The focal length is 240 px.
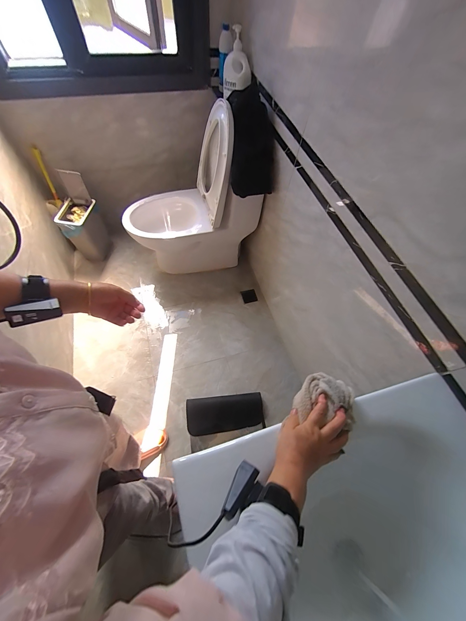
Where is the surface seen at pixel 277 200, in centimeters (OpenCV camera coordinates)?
(19.7, -48.7, 104.8)

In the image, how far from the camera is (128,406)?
116.1 centimetres

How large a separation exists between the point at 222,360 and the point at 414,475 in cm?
94.1

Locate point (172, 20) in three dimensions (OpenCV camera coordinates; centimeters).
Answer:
(-25.7, -122.6, 100.4)

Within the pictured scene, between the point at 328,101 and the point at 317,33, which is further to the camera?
the point at 317,33

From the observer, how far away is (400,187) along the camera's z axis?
52.0 cm

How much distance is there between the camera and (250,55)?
946 millimetres

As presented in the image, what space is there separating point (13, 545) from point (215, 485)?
1.066ft

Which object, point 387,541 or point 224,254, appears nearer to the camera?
point 387,541

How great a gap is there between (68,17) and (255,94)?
0.77 metres

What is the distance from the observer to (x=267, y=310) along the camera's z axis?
1446mm

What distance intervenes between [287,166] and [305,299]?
1.734ft

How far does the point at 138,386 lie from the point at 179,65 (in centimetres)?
153.4

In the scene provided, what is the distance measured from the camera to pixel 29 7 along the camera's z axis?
88.6cm

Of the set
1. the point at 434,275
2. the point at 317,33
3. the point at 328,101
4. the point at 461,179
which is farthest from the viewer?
the point at 317,33

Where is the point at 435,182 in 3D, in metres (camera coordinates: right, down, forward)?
(0.381, -0.241, 0.448)

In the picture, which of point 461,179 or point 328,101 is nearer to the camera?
point 461,179

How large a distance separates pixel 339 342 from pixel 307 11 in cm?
100.4

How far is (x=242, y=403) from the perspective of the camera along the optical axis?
118.7 centimetres

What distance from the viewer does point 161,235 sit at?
1224 millimetres

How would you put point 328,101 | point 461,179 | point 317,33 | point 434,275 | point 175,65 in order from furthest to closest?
point 175,65, point 317,33, point 328,101, point 434,275, point 461,179

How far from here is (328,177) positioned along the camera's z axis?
2.364ft

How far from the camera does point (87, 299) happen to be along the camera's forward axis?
0.46m
